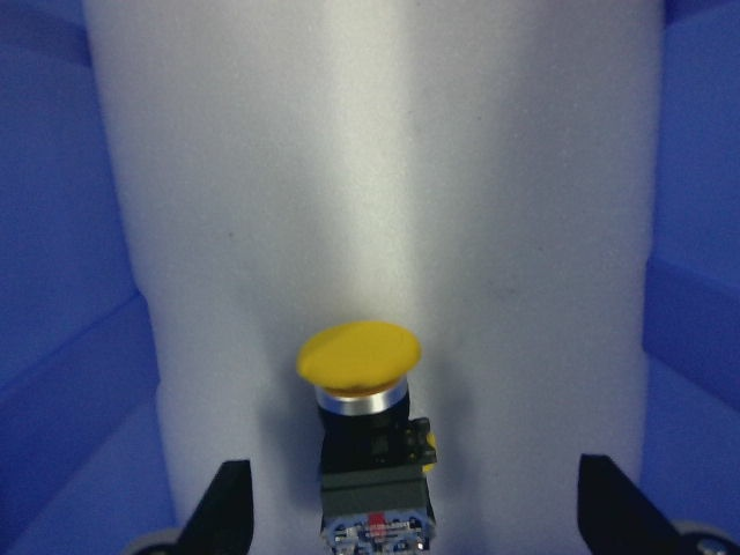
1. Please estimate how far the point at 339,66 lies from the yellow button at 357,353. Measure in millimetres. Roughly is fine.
89 mm
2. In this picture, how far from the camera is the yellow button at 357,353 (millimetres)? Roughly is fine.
166 mm
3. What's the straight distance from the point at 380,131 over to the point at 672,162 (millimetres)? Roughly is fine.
91 mm
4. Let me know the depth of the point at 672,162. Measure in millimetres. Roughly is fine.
165 mm
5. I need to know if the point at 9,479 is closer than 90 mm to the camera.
no
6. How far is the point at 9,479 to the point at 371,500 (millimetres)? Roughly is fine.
96 mm
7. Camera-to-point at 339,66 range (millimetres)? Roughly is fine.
166 mm
